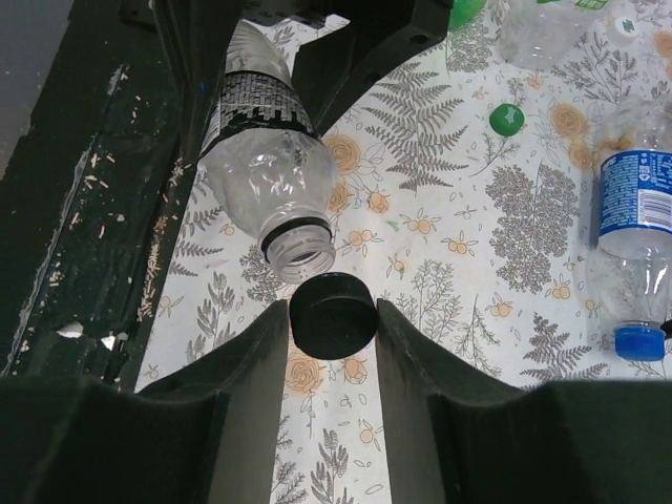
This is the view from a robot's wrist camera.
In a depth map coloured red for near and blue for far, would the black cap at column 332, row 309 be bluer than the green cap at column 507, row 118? no
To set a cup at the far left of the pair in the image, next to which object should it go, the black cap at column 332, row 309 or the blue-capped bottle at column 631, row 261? the black cap
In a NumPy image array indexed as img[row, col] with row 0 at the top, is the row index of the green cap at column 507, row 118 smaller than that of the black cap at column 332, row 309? yes
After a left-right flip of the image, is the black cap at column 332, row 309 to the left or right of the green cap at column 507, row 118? right
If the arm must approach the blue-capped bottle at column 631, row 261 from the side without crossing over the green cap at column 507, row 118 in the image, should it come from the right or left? right
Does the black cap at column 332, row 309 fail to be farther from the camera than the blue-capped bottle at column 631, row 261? yes
